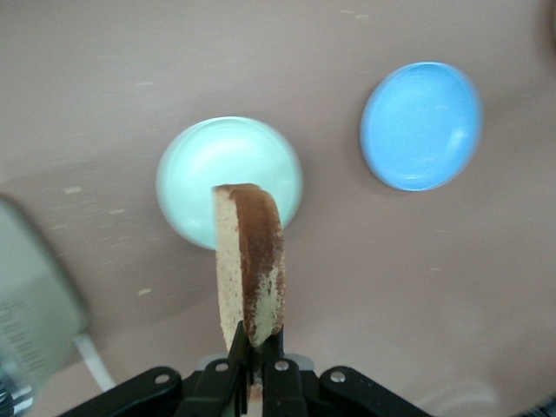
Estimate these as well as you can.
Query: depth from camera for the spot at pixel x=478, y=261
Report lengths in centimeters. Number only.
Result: 63.0
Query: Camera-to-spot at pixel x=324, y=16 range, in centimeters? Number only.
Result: 47.9
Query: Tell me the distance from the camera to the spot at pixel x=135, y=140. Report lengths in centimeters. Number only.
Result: 48.1
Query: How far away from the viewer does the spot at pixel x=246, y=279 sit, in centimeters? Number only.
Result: 13.6
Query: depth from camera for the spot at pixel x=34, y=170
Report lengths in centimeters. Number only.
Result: 46.8
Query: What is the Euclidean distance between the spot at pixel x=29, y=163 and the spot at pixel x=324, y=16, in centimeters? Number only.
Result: 46.6
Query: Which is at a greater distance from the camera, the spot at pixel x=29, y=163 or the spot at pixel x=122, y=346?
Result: spot at pixel x=122, y=346
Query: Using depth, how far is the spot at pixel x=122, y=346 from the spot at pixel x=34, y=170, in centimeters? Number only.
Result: 30.7
